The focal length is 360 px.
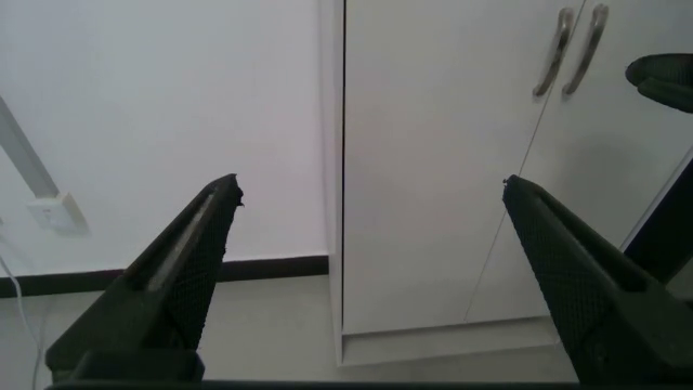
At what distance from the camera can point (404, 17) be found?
0.322m

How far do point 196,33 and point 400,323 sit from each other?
1.960 ft

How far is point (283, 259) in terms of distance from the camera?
0.833 meters

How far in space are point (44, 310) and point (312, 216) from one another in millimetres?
645

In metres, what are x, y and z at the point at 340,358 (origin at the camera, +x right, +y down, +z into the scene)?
(-0.010, 0.322, 0.705)

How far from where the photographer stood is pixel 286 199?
0.745m

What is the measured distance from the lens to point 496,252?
54.9 cm

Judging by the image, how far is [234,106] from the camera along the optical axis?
2.036 feet

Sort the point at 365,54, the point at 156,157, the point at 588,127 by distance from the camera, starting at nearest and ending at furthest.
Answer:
the point at 365,54 < the point at 588,127 < the point at 156,157

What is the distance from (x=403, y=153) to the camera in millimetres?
410

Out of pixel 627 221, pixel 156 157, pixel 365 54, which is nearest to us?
pixel 365 54

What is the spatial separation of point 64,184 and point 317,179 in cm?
48.2

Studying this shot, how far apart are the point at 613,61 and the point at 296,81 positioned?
1.452 ft

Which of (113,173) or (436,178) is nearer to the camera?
(436,178)

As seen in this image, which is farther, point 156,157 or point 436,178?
point 156,157

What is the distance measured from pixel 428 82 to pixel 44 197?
72.9cm

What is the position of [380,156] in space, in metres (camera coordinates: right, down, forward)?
(0.040, -0.047, 0.408)

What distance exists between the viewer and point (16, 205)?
2.229ft

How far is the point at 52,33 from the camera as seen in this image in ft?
1.729

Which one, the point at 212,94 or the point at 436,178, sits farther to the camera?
the point at 212,94

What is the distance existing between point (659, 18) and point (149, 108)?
0.703 metres

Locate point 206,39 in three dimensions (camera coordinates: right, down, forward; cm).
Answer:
(-22.1, -25.0, 55.8)

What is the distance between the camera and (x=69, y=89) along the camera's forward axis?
22.57 inches
